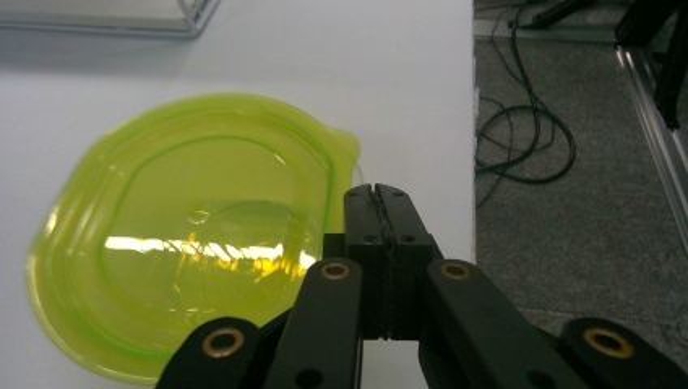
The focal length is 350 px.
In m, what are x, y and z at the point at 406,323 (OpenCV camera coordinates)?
(0.014, 0.029, 0.078)

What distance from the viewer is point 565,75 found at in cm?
114.6

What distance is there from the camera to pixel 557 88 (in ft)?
3.669

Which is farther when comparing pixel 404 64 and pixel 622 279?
pixel 622 279

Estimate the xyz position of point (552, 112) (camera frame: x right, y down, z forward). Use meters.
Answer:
(0.639, -0.249, 1.071)

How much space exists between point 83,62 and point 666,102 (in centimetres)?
136.0

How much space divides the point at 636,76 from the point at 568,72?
0.208 m

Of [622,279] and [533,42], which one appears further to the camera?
[533,42]

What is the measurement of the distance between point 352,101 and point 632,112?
122.1cm

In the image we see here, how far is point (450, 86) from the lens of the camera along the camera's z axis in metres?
0.229

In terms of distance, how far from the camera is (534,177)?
0.964 meters

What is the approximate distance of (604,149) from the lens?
1001 millimetres

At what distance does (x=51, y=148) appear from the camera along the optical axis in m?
0.221

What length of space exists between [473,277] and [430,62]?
0.673ft

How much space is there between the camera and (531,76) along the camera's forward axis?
1145 millimetres

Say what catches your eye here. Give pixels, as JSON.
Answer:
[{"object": "lid", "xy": [187, 243]}]

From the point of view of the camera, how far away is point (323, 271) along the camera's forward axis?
7.3 cm

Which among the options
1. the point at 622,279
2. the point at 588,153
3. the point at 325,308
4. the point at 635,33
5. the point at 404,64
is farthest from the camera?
the point at 635,33
